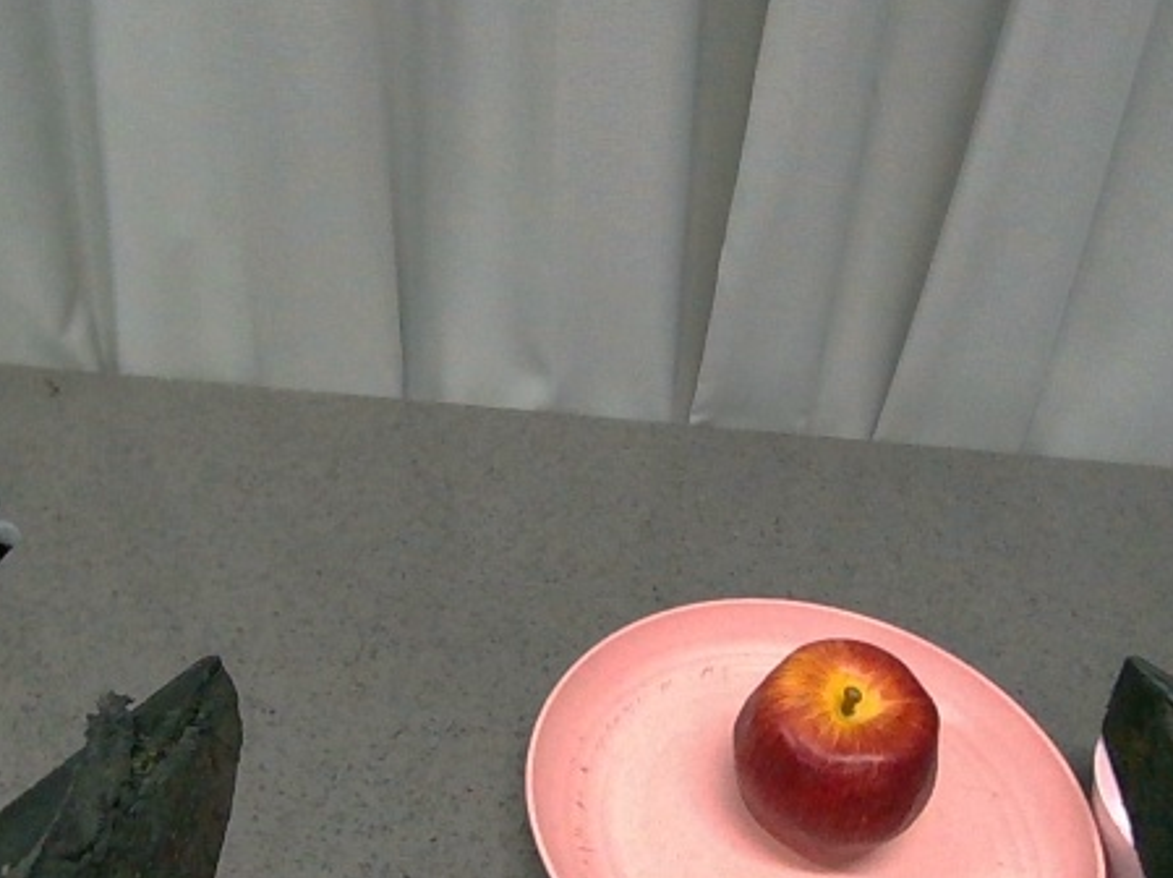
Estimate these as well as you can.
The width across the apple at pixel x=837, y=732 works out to 8.2 cm.
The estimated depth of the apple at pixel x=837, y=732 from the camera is 38.6 cm.
